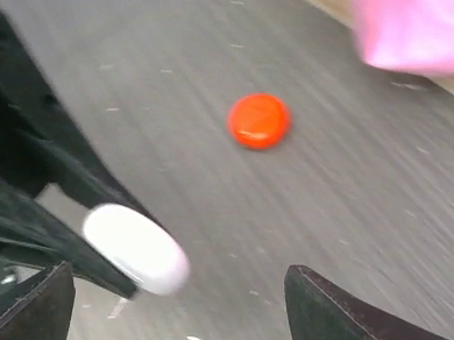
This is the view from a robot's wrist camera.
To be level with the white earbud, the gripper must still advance 3 centimeters.
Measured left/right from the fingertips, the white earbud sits 2 centimeters to the left.
